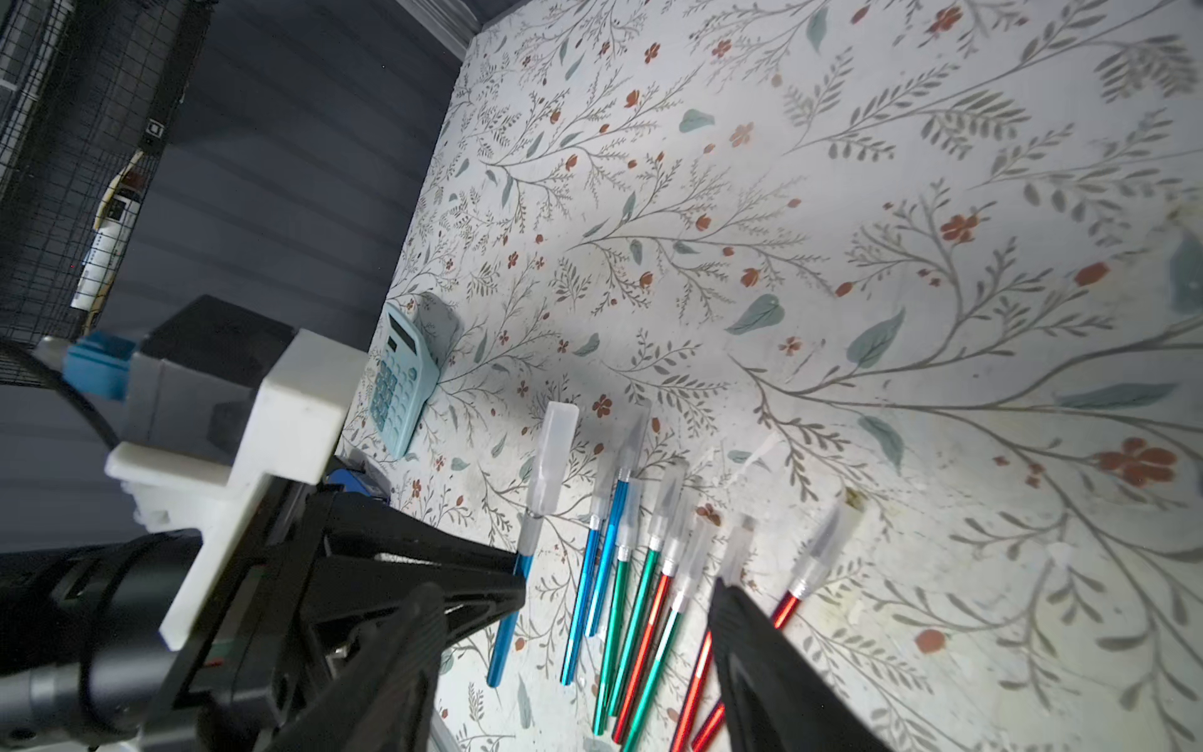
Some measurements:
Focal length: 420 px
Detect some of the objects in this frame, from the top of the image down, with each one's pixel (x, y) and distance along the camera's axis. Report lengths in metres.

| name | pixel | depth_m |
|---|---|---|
| light blue calculator | [407, 376] | 0.468 |
| green pen | [671, 482] | 0.255 |
| green pen | [627, 531] | 0.267 |
| red pen | [739, 544] | 0.226 |
| red pen | [812, 569] | 0.195 |
| green pen | [689, 574] | 0.235 |

